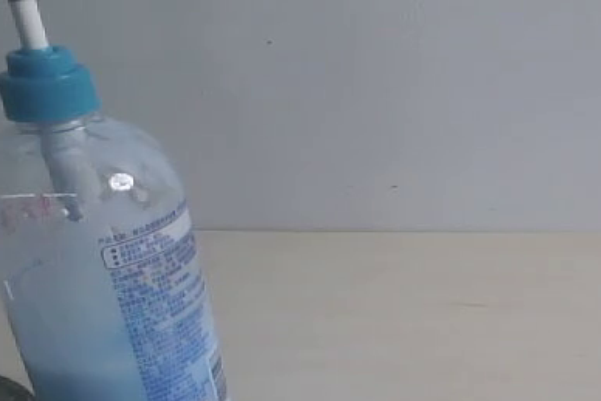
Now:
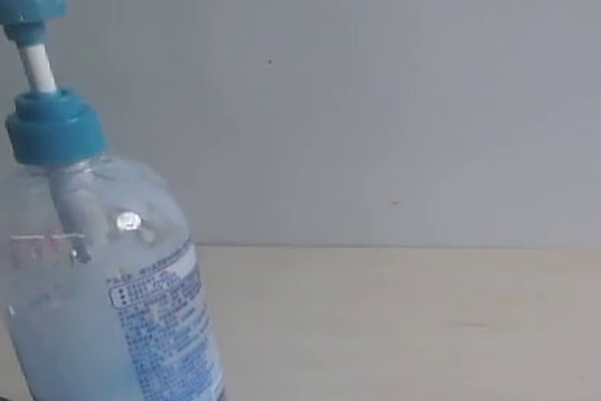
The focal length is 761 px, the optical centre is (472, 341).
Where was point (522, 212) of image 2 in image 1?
[523, 196]
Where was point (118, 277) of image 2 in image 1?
[110, 237]
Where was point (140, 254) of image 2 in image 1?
[133, 214]
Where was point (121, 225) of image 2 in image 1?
[114, 185]
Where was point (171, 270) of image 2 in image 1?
[165, 232]
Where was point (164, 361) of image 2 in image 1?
[158, 325]
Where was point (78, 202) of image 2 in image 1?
[69, 160]
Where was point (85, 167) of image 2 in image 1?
[78, 126]
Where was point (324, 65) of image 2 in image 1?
[323, 45]
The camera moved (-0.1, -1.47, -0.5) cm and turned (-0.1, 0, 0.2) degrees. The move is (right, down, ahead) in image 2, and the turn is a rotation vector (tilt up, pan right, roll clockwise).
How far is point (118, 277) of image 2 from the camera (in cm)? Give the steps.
In image 1: (110, 237)
Lens distortion: small
Corrected for the turn = (110, 237) rotated by (0.1, 0, -0.2) degrees = (110, 237)
Disparity in y = 237 - 277 = -40 px
Pixels from centre = 237 - 341 = -104 px
Depth = (focal length * move down - pixels from centre * move ahead) / disparity = (761 * (-1.47) - (-104) * (-0.5)) / (-40) = (-1118.67 - 52) / (-40) = -1170.67 / (-40) = 29.3 cm
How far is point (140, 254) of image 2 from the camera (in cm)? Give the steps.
In image 1: (133, 214)
Lens distortion: small
Corrected for the turn = (133, 214) rotated by (0.1, 0, -0.2) degrees = (132, 214)
Disparity in y = 214 - 254 = -40 px
Pixels from centre = 214 - 341 = -127 px
Depth = (focal length * move down - pixels from centre * move ahead) / disparity = (761 * (-1.47) - (-127) * (-0.5)) / (-40) = (-1118.67 - 63.5) / (-40) = -1182.17 / (-40) = 29.6 cm
